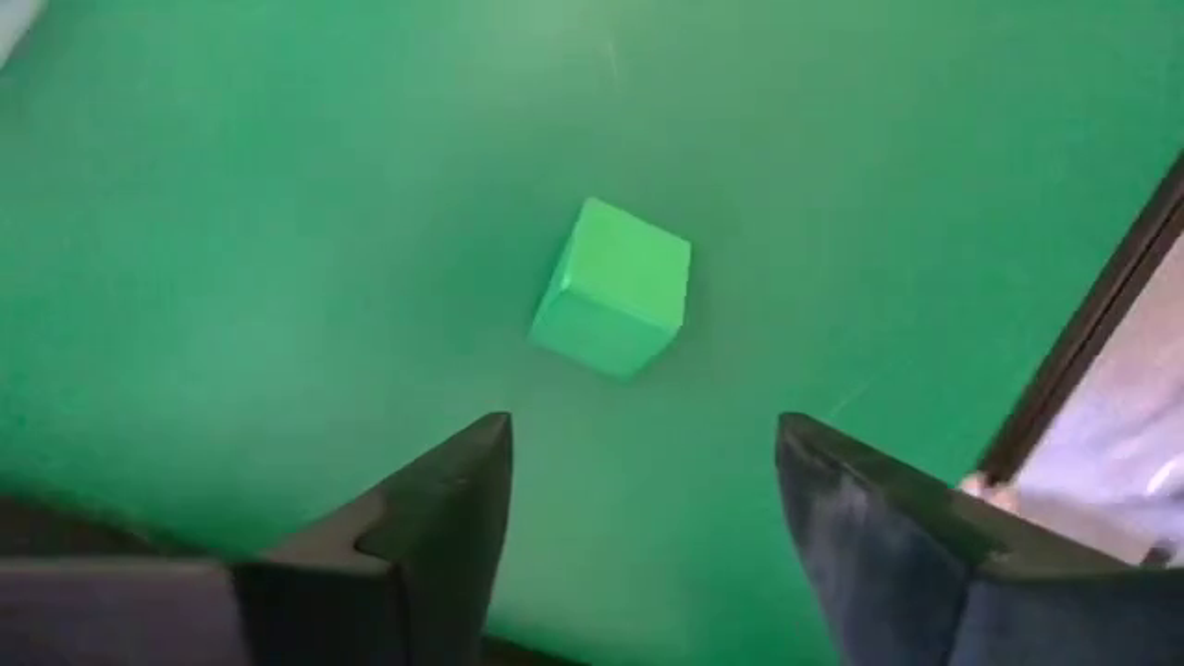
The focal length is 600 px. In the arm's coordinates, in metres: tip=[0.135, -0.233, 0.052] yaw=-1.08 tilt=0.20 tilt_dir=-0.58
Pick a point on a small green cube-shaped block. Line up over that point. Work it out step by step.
Small green cube-shaped block: at (615, 302)
Going straight down, the gripper lands at: (596, 355)
Error right in the image ≈ 0.004 m
Error up in the image ≈ 0.017 m
Image right, in the arm's axes = (cos(yaw), sin(yaw)) = (cos(-1.08), sin(-1.08)) = (0.471, -0.882)
Image up, in the arm's axes = (-sin(yaw), cos(yaw)) = (0.882, 0.471)
Move = error right × image right + error up × image up = 0.004 × (0.471, -0.882) + 0.017 × (0.882, 0.471) = (0.017, 0.004) m
Target = tip + move = (0.135, -0.233) + (0.017, 0.004) = (0.152, -0.229) m
Length of the move = √(0.017² + 0.004²) = 0.017 m
Already lined up (within 0.02 m)? 0.017 < 0.02, so yes
